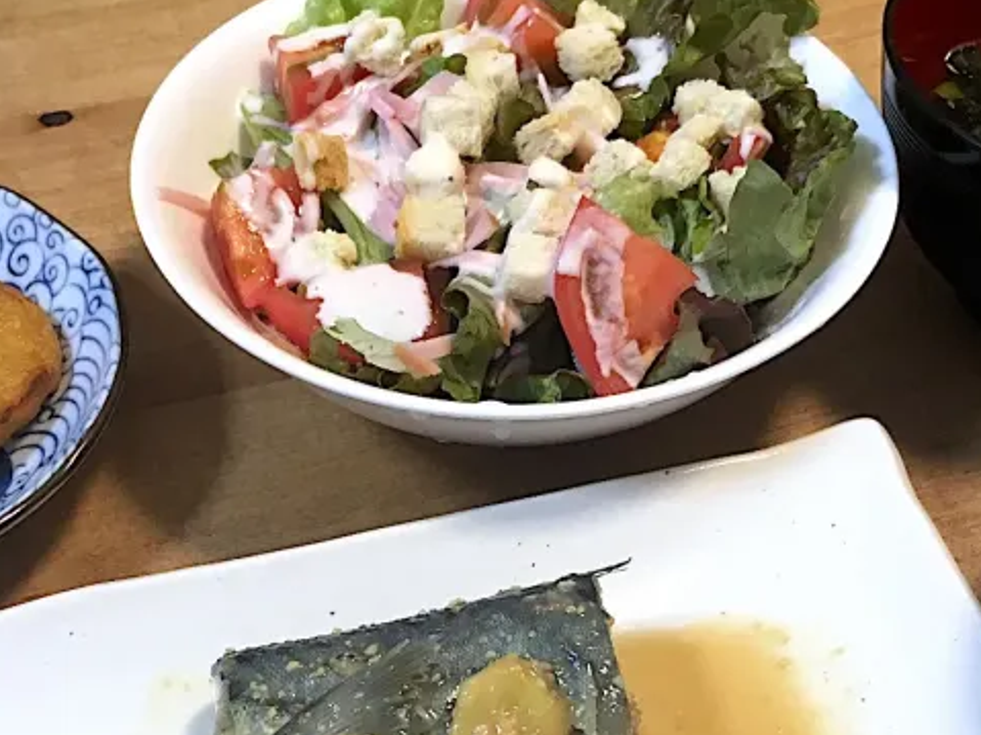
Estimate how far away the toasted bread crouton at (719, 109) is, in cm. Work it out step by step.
Edges: (674, 99), (762, 116)
True span ≈ 2.2 cm
Span in the image = √((762 - 674)² + (116 - 99)²) = 90 px
Focal length ≈ 1590 px
Depth = focal length · true span / span in the image = 1590 · 2.2 / 90 = 38.9 cm
